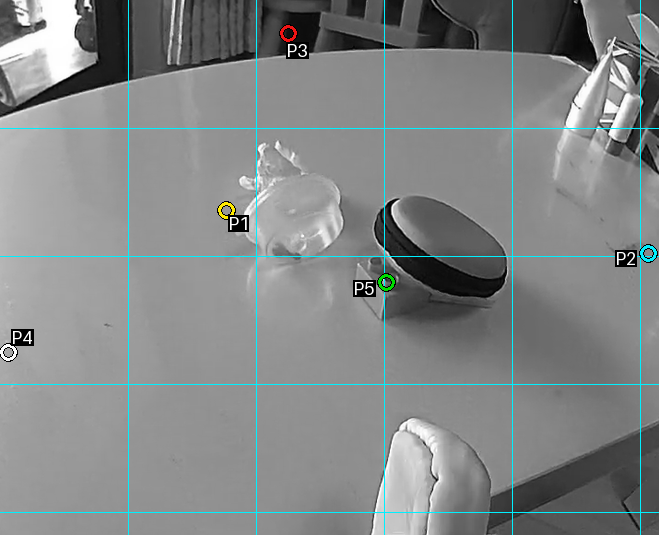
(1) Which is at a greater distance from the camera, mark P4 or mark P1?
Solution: mark P1
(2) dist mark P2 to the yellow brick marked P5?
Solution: about 232mm
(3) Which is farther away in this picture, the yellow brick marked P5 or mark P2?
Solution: mark P2
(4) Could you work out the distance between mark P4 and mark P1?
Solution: about 172mm
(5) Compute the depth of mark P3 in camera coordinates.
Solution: about 1525mm
